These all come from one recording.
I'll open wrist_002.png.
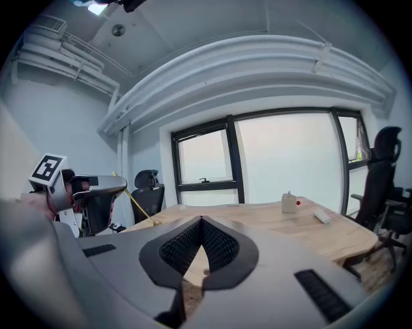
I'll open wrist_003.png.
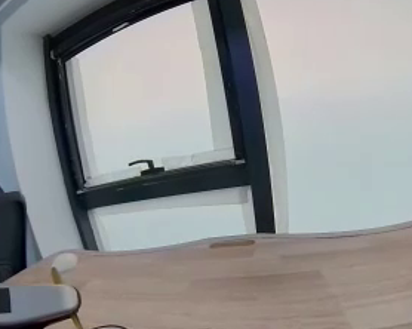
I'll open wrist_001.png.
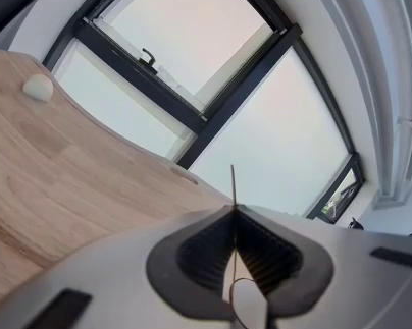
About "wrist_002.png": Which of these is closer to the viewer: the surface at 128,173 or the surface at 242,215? surface at 242,215
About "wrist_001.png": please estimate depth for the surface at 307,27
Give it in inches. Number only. 21.3
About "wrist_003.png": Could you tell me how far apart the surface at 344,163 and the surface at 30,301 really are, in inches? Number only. 37.0
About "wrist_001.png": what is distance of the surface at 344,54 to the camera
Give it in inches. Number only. 19.9
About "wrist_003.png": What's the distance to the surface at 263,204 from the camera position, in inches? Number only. 30.4
